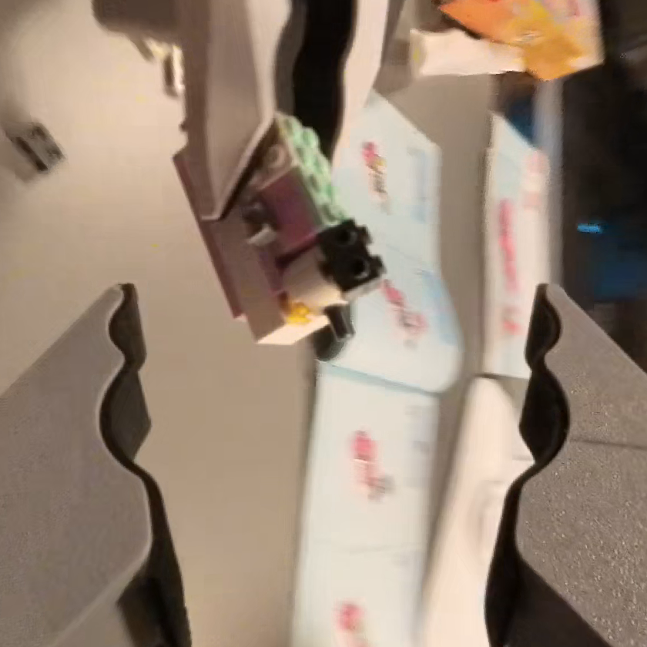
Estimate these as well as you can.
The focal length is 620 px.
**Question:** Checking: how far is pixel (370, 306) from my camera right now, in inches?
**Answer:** Looking through the camera, pixel (370, 306) is about 13.7 inches away.

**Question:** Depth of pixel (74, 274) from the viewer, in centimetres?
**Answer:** Along the camera's viewing axis, pixel (74, 274) is 23.5 centimetres out.

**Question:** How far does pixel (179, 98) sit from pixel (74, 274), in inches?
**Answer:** The actual distance between pixel (74, 274) and pixel (179, 98) is close to 4.0 inches.

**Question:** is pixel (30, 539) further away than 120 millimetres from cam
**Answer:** no

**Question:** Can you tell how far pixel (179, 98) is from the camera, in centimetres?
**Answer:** From where the picture was taken, pixel (179, 98) is about 28.5 centimetres away.

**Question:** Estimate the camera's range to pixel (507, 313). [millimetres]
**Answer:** Seen from the camera, pixel (507, 313) lies at a depth of 552 millimetres.

